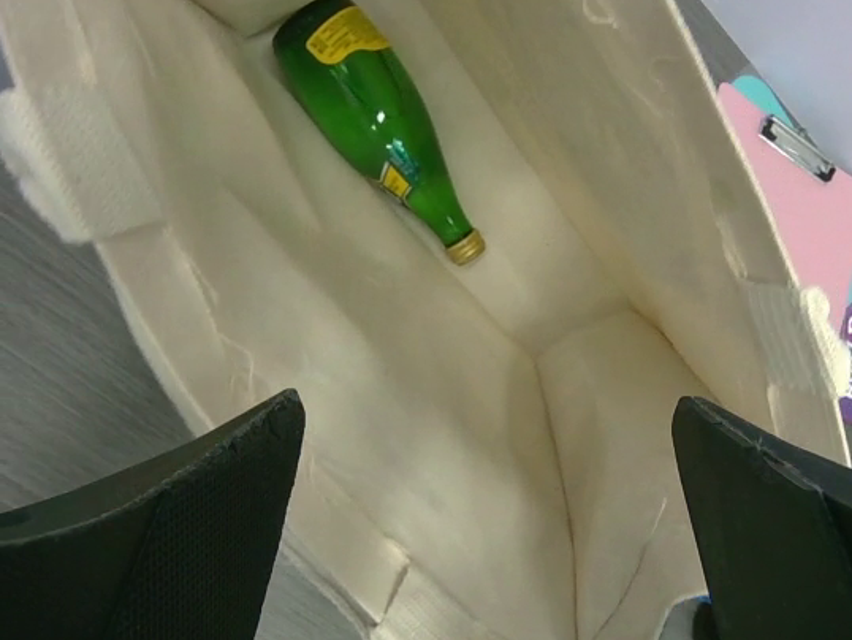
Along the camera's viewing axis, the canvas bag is 48.1 cm out.
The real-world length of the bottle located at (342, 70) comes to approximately 18.9 cm.
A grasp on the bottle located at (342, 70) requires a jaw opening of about 6.2 cm.
